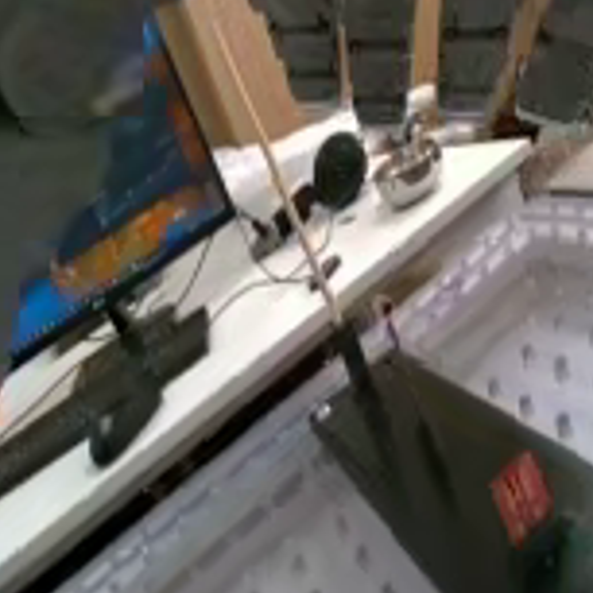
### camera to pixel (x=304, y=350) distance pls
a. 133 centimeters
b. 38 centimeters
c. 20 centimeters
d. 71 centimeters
d

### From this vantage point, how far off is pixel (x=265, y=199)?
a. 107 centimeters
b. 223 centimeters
a

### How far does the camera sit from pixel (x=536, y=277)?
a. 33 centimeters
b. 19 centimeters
a

